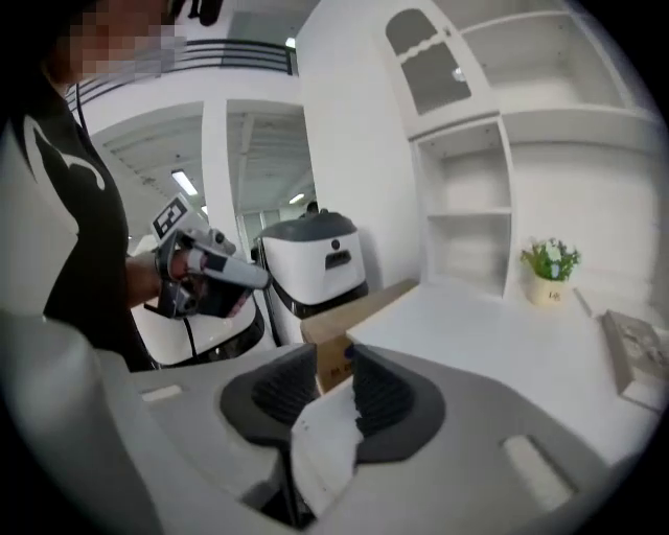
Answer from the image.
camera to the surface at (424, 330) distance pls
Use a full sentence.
The estimated depth of the surface at (424, 330) from the camera is 12.8 inches.
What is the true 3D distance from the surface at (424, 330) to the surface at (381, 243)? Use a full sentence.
The surface at (424, 330) and the surface at (381, 243) sit about 29.3 inches from each other.
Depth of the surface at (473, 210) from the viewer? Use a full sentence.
The image puts the surface at (473, 210) at a depth of 13.9 inches.
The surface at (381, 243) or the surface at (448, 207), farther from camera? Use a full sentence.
Between the surface at (381, 243) and the surface at (448, 207), the more distant from the lens is the surface at (381, 243).
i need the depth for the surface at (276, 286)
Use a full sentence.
The surface at (276, 286) appears at a camera distance of 29.5 inches.
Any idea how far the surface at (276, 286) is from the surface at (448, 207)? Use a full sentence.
The Euclidean distance from the surface at (276, 286) to the surface at (448, 207) measures 34.7 inches.
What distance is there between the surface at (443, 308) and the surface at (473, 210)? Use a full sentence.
Measured in 3D, the distance from the surface at (443, 308) to the surface at (473, 210) is 11.6 inches.
